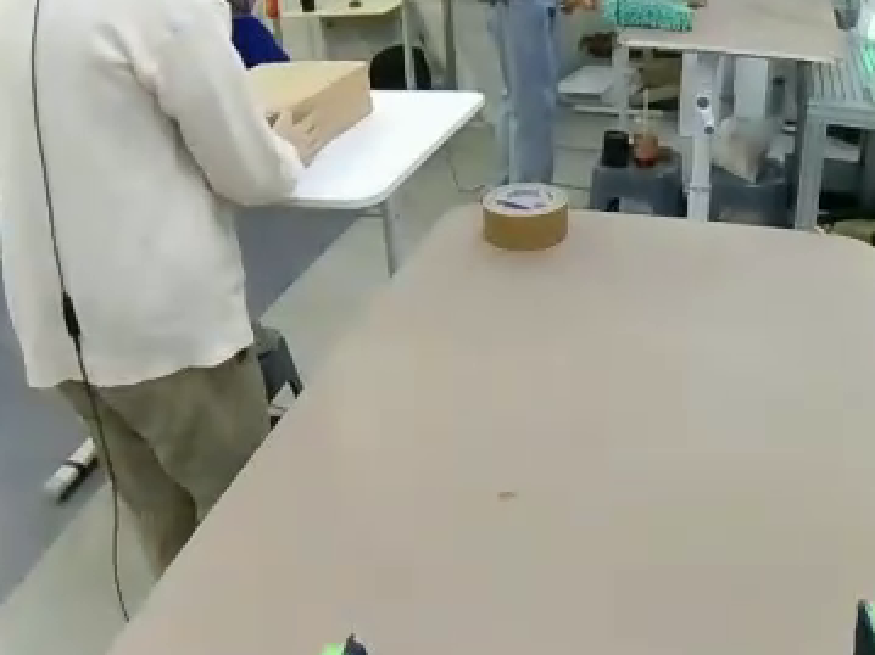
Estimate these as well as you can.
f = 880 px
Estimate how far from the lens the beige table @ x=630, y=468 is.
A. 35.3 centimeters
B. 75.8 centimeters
B. 75.8 centimeters
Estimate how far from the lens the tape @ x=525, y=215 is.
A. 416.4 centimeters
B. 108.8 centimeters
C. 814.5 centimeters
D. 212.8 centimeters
B. 108.8 centimeters
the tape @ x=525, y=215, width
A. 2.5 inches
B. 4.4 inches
B. 4.4 inches
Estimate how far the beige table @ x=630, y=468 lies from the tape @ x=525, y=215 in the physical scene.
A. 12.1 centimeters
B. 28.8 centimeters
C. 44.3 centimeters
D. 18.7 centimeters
C. 44.3 centimeters
